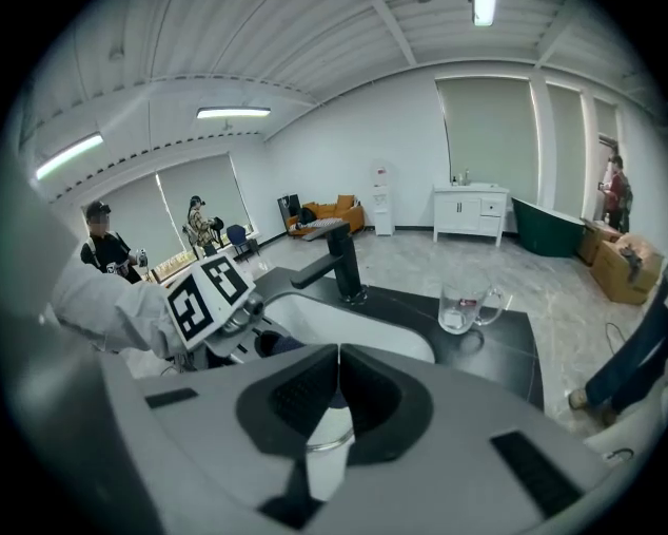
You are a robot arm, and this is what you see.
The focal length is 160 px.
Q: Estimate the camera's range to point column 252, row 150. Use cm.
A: Depth: 320.5 centimeters.
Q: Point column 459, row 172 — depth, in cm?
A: 179.7 centimeters from the camera.
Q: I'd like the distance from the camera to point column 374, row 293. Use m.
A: About 0.374 meters from the camera.
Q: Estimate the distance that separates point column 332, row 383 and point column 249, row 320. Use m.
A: The distance is about 0.132 meters.
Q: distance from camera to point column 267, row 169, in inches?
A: Its depth is about 141.6 inches.
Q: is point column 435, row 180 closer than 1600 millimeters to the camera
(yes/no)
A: no
